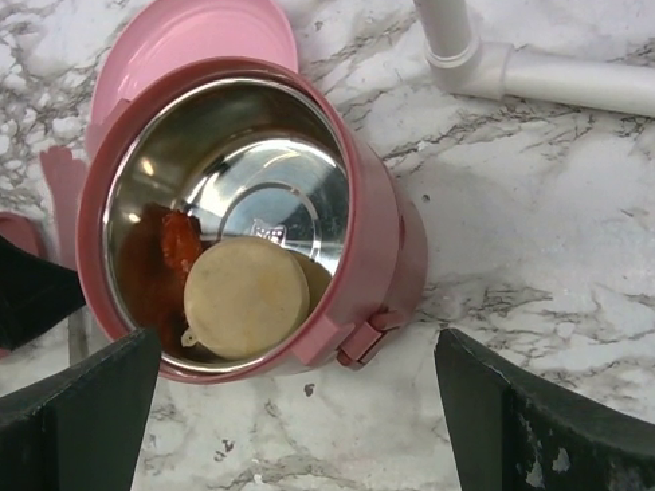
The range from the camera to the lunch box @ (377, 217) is 22.9 cm.
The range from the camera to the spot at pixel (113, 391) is 11.4 cm.
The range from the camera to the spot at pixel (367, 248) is 21.9 cm.
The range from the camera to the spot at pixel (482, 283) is 33.7 cm.
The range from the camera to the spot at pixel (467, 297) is 33.9 cm.
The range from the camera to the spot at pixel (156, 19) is 45.8 cm.
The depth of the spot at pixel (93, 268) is 24.9 cm.
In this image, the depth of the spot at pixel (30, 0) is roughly 56.0 cm.
